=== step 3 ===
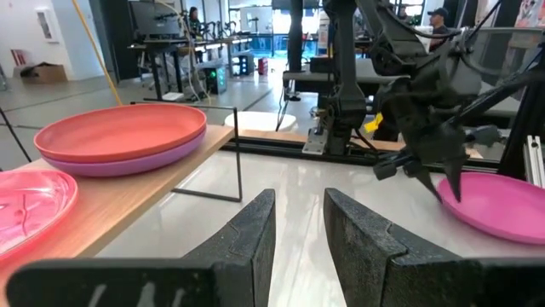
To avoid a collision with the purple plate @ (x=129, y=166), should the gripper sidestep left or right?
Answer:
right
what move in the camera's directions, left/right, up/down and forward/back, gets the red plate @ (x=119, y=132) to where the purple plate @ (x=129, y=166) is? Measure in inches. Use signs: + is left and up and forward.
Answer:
-3.1, -1.8, -4.7
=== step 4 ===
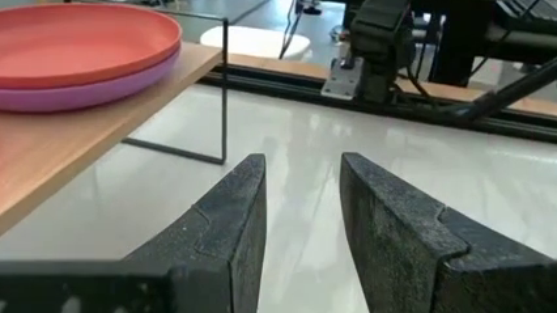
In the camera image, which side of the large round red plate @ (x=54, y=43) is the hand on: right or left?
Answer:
right
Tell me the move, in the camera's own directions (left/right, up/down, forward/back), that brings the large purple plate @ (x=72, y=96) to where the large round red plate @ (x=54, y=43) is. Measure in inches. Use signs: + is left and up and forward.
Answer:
+2.9, +2.1, +4.8
